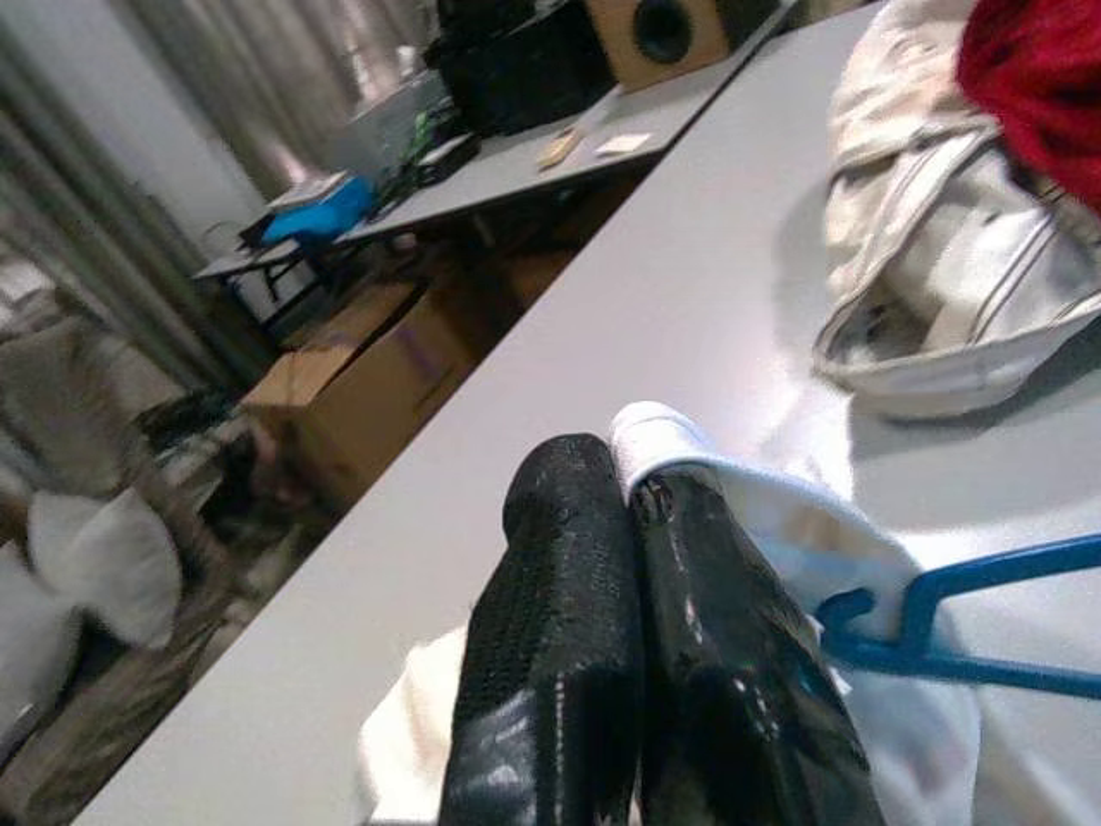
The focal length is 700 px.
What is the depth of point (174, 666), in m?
1.04
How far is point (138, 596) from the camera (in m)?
1.02
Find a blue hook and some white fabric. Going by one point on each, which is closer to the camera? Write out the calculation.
Blue hook: at (912, 654), depth ≈ 17.7 cm
White fabric: at (100, 554), depth ≈ 101.0 cm
Comparison: 17.7 < 101.0
Answer: blue hook
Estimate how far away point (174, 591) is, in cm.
106.4
